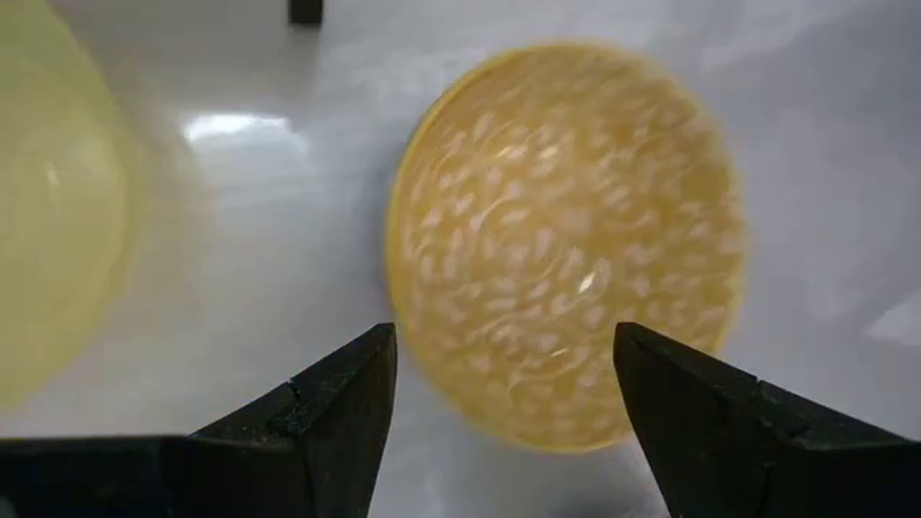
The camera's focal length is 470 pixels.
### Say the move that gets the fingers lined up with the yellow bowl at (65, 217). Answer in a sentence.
0.15 m left and 0.01 m up should do it.

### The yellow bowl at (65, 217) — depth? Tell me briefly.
Roughly 0.17 m from the viewpoint.

